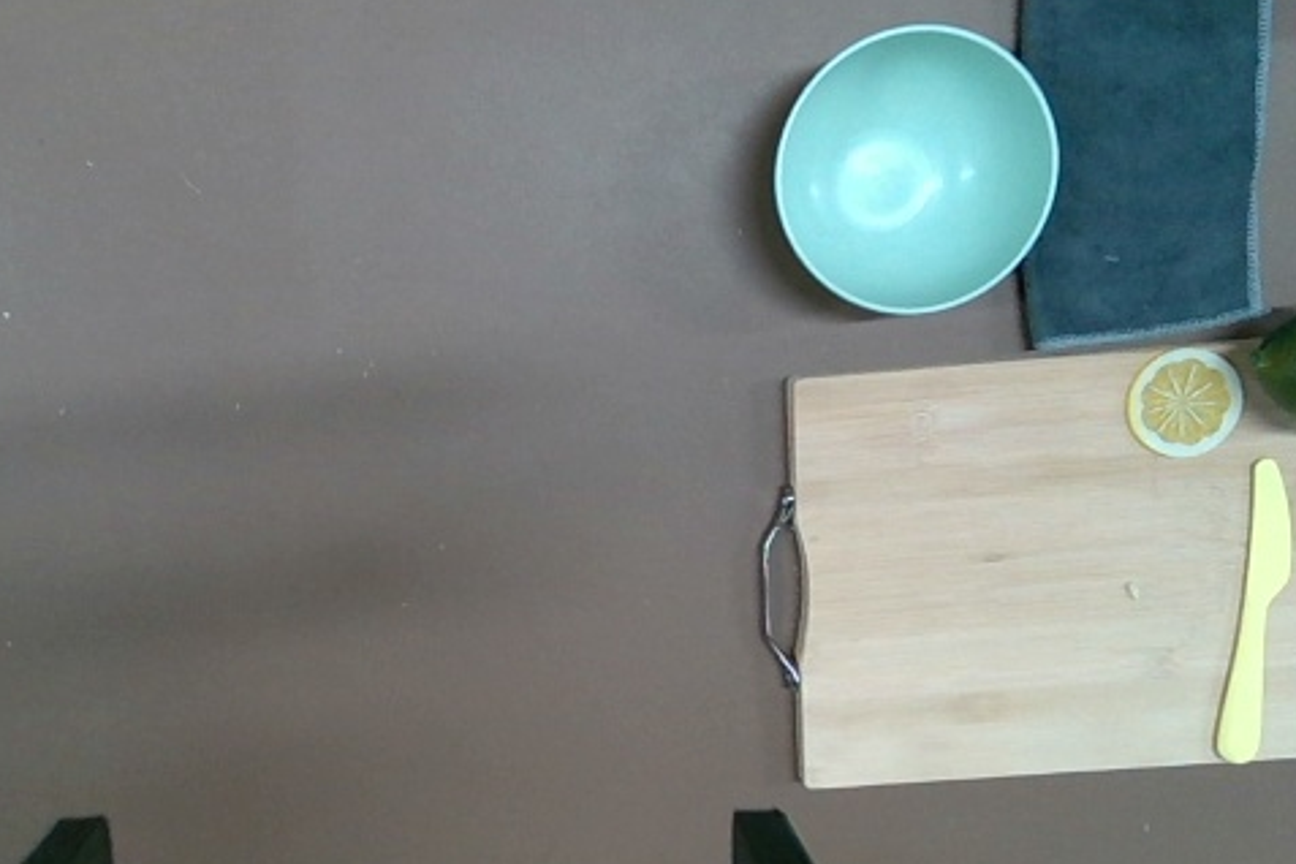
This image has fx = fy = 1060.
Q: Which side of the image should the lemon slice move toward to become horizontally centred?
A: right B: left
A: B
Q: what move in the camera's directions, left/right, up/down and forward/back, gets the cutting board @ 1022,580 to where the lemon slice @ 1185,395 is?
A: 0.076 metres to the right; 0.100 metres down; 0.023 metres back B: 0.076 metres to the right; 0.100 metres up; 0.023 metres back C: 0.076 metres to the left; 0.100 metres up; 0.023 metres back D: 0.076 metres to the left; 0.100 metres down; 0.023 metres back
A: B
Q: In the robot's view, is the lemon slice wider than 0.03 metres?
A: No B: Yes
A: B
